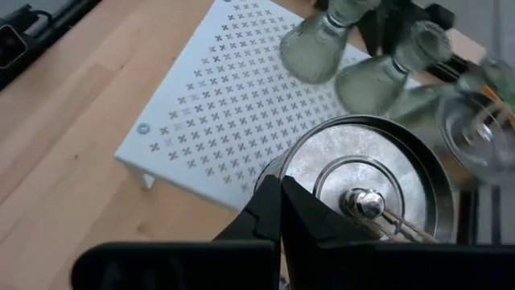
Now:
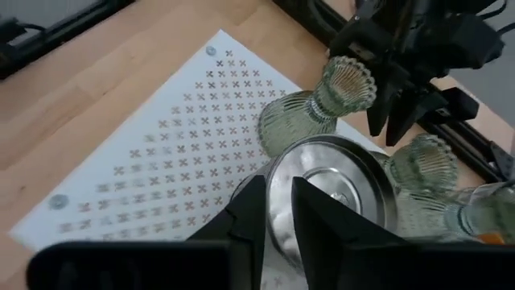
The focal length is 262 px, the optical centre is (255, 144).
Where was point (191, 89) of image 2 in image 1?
[219, 32]
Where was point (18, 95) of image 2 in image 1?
[45, 79]
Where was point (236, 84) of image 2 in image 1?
[255, 23]
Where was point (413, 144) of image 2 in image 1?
[414, 32]
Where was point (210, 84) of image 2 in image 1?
[234, 26]
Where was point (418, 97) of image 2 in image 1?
[403, 15]
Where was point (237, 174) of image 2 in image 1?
[274, 93]
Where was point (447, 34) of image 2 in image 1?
out of view
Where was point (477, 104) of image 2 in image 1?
[452, 13]
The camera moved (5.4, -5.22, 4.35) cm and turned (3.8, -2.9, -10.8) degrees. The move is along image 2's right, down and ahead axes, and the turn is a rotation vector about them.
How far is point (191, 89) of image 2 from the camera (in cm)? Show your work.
In image 1: (219, 32)
Lens distortion: small
Corrected for the turn = (219, 32) rotated by (-3.8, 2.9, 10.8) degrees = (252, 49)
Disparity in x = 252 − 191 = 61 px
Pixels from centre = 252 − 255 = -3 px
Depth = (focal length × move right − pixels from centre × move ahead) ÷ disparity = (262 × 5.4 − (-3) × 4.35) ÷ 61 = (1414.8 − (-13.05)) ÷ 61 = 1427.85 ÷ 61 = 23.4 cm
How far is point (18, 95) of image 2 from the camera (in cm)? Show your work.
In image 1: (45, 79)
Lens distortion: small
Corrected for the turn = (45, 79) rotated by (-3.8, 2.9, 10.8) degrees = (83, 64)
Disparity in x = 83 − 18 = 65 px
Pixels from centre = 83 − 255 = -172 px
Depth = (focal length × move right − pixels from centre × move ahead) ÷ disparity = (262 × 5.4 − (-172) × 4.35) ÷ 65 = (1414.8 − (-748.2)) ÷ 65 = 2163 ÷ 65 = 33.3 cm
